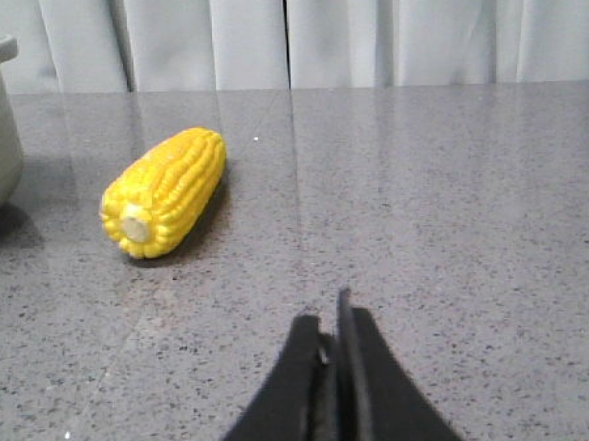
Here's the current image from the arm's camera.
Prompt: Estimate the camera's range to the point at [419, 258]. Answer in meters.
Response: About 0.364 meters.

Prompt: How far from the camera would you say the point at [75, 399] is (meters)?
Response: About 0.274 meters.

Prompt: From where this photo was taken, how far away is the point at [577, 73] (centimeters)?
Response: About 73.3 centimeters.

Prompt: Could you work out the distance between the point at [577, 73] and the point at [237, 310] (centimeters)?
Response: About 58.3 centimeters.

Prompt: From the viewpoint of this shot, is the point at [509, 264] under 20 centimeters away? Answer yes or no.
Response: No.

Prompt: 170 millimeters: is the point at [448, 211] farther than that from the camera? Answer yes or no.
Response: Yes.

